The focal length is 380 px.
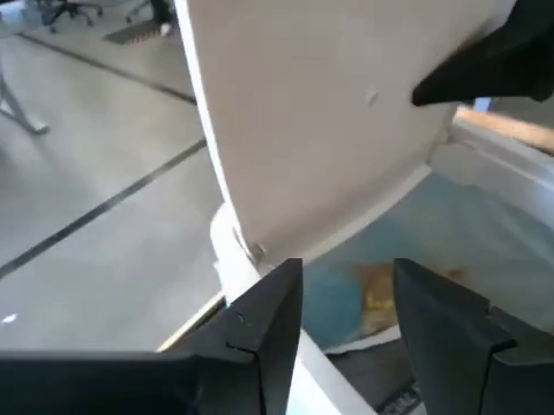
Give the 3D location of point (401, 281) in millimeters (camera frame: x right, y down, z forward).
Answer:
(32, 19, 95)

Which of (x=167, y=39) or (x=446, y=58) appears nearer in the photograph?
(x=446, y=58)

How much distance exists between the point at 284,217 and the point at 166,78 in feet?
10.413

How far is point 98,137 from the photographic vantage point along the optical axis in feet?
8.227

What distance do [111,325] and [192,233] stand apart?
1.641 ft

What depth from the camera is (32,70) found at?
11.103ft

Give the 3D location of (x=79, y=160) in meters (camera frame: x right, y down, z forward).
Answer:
(-1.170, -0.277, 2.331)

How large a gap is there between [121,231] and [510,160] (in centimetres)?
183.7

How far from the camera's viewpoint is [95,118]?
106.89 inches

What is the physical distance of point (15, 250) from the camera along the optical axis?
5.986 feet

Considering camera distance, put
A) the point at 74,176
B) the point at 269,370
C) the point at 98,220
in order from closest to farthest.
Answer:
the point at 269,370 → the point at 98,220 → the point at 74,176

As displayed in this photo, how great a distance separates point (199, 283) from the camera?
1.528 metres

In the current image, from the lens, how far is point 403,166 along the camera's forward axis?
239 mm

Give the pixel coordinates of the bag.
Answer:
(494, 249)

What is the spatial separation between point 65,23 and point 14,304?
380.3 centimetres

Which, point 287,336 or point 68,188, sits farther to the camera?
point 68,188

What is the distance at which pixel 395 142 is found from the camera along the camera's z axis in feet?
0.703

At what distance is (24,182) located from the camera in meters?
2.227
